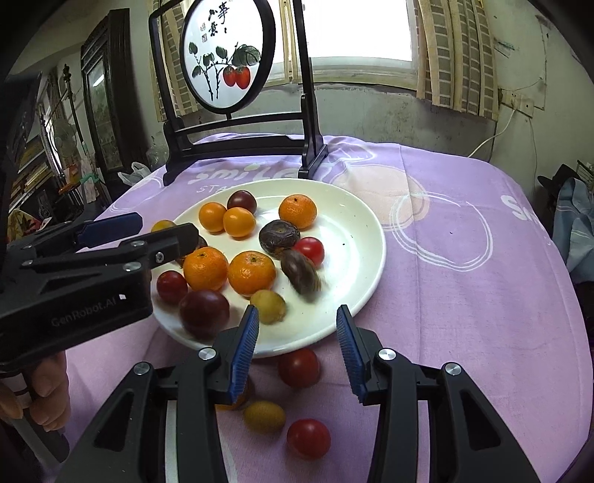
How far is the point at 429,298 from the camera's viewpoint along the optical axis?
0.187m

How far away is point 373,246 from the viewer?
215mm

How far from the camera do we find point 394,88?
697mm

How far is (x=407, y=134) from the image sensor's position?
0.818 m

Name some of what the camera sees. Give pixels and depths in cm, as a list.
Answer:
- red tomato (299, 368): 14.2 cm
- dark red plum (204, 312): 16.1 cm
- brown fruit (301, 276): 18.5 cm
- white plate (364, 237): 23.5 cm
- yellow fruit (264, 416): 12.1 cm

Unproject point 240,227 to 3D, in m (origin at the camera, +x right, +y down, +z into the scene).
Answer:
(-0.067, -0.030, 0.259)

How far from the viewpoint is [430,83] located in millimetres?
542

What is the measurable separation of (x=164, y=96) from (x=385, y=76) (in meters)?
0.813

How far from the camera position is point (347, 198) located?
27.3 cm

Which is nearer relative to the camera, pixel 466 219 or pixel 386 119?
pixel 466 219

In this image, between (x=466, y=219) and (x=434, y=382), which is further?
(x=466, y=219)

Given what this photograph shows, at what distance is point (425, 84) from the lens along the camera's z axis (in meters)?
0.558

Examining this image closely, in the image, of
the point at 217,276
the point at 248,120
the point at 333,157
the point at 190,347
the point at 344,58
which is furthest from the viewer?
the point at 344,58

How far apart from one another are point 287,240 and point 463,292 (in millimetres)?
189

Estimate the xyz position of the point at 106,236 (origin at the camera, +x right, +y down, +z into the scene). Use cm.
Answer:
(-14.4, -1.3, 12.7)

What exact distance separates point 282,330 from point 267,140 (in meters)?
0.368

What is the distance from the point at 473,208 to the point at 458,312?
0.189 m

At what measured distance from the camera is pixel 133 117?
1030 mm
